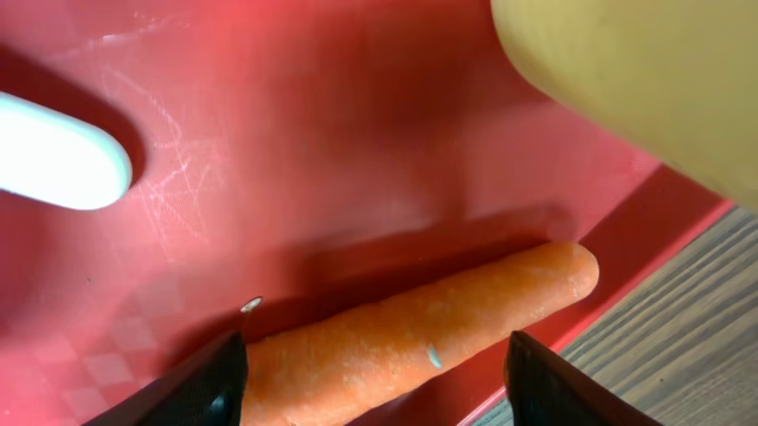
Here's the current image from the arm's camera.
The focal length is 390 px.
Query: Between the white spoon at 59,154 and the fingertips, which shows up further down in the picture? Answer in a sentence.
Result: In the picture, the fingertips appear further down.
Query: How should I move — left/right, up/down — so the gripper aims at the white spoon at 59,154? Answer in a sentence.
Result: Relative to where the gripper currently aims, the white spoon at 59,154 lies 6.8 centimetres to the left and 4.8 centimetres up.
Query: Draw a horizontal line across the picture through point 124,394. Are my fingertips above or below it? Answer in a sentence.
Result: In the picture, the fingertips are above point 124,394.
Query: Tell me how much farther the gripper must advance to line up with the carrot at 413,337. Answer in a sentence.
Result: Looking down the gripper's axis, the fingertips are behind the carrot at 413,337 by 0.5 centimetres.
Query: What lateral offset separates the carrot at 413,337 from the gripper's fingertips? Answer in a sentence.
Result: The left/right displacement of the carrot at 413,337 relative to the tool tip is 1.0 centimetres to the right.
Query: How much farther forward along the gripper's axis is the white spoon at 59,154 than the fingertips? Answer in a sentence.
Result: Along the gripper's pointing direction, the white spoon at 59,154 lies ahead of the fingertips by 0.8 centimetres.
